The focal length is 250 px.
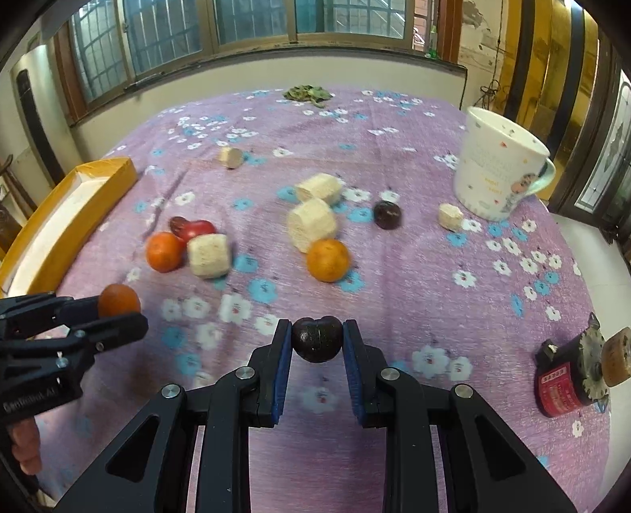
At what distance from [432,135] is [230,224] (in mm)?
360

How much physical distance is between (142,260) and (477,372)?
0.30 m

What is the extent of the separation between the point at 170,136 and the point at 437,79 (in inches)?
49.60

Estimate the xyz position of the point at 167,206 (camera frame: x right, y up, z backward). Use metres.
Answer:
(-0.174, 0.060, -0.249)

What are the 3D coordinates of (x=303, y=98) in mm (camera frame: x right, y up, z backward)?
(-27, 355, -470)

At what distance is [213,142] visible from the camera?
1.170ft

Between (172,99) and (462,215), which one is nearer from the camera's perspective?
(462,215)

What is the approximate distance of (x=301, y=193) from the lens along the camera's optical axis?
0.22m

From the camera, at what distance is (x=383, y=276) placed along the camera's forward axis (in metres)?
0.18

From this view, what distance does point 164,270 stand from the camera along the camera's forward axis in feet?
0.60

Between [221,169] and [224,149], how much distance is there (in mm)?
28

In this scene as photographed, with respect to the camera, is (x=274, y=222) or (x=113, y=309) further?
(x=274, y=222)

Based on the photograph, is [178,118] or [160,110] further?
[160,110]

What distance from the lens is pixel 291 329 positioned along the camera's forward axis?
11.6cm

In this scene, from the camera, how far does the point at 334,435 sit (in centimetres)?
11.3

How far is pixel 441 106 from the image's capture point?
489 mm

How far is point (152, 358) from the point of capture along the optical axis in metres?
0.14

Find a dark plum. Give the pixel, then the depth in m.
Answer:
[317,343], 0.110 m
